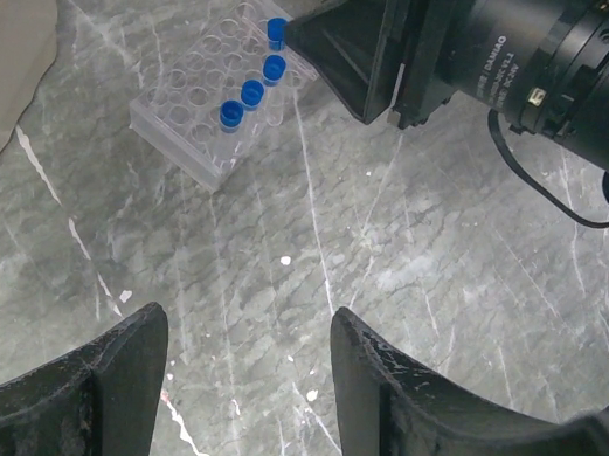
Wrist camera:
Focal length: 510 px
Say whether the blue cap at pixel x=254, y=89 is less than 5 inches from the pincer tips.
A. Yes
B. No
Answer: B
